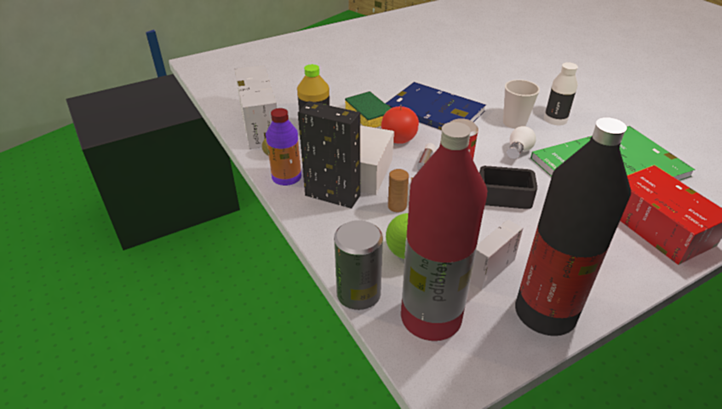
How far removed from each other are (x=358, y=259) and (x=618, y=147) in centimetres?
33.3

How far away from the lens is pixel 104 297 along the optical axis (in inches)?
73.50

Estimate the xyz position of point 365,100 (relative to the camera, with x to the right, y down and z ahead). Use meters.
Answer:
(0.010, -0.227, 1.173)

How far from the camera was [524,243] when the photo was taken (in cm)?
87.6

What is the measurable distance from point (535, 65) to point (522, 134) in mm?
420

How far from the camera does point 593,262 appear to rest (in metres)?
0.646

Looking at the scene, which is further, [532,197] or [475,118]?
[475,118]

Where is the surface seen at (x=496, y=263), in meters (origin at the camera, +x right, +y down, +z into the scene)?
(0.201, 0.088, 0.791)

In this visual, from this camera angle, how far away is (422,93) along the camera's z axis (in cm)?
122.7

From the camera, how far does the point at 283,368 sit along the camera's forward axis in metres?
1.652

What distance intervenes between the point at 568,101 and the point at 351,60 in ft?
1.845

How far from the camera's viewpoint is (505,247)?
78.4cm

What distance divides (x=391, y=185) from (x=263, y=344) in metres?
1.016

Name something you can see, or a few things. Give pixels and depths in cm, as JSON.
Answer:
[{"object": "can", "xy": [358, 264], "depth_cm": 70.4}, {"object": "battery", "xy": [426, 154], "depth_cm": 103.2}, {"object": "bottle", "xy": [442, 237], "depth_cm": 60.5}, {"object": "sponge", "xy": [368, 108], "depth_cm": 114.8}]

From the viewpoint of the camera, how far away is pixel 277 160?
0.957 metres

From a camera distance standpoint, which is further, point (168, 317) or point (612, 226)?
point (168, 317)

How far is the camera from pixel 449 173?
1.876ft
